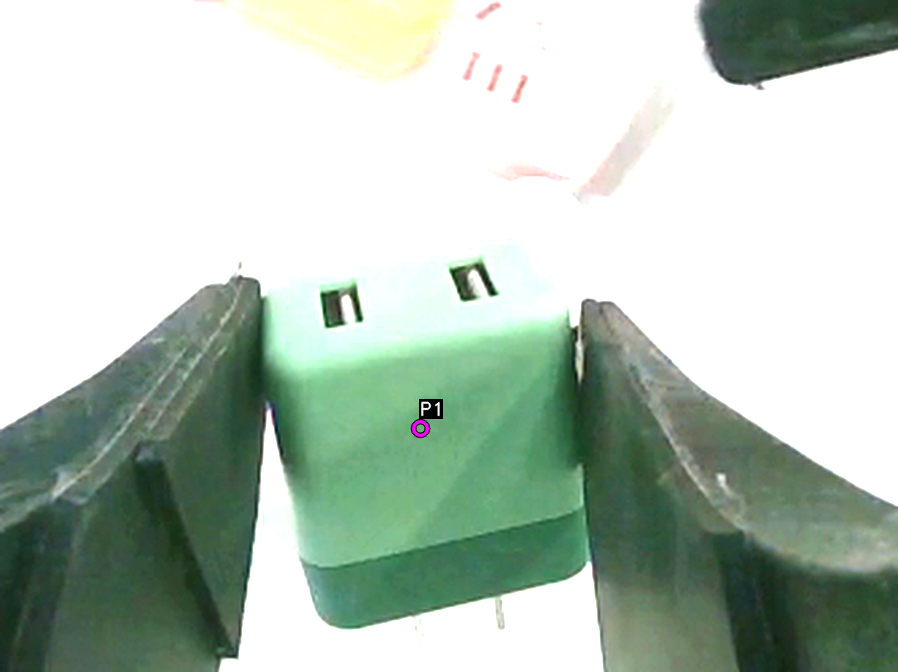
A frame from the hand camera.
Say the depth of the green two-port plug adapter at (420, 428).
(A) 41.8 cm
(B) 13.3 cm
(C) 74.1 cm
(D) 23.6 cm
(B) 13.3 cm
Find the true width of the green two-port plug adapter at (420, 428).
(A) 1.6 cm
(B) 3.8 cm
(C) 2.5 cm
(B) 3.8 cm
